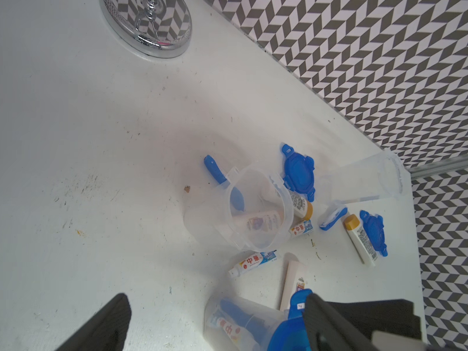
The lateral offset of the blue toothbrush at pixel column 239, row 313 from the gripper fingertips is 0.038 m right.
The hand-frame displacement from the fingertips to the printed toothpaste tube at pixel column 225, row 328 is 0.021 m right, 0.165 m down and 0.080 m forward.
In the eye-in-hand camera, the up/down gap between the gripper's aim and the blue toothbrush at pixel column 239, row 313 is 0.147 m down.
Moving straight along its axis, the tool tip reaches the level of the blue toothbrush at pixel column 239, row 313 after 0.087 m.
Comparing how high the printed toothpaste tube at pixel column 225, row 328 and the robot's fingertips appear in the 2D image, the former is lower.
